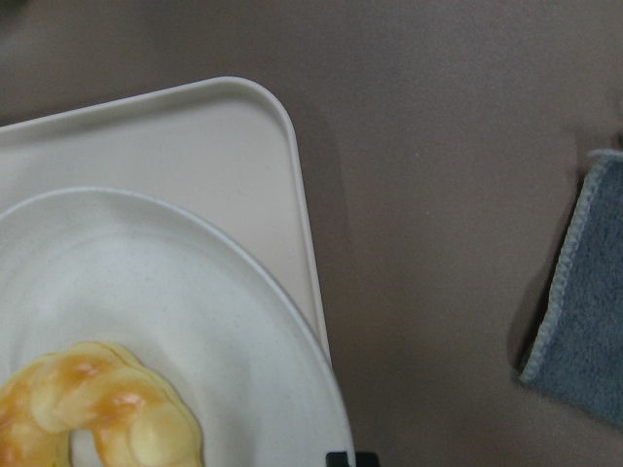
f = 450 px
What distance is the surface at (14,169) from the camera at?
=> 24.8 centimetres
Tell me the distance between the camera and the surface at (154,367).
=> 19.3 centimetres
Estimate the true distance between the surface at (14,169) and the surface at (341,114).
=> 18.3 centimetres
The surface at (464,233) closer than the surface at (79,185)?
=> Yes
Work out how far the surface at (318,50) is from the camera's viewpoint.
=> 21.1 centimetres
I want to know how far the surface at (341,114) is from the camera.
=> 21.2 centimetres
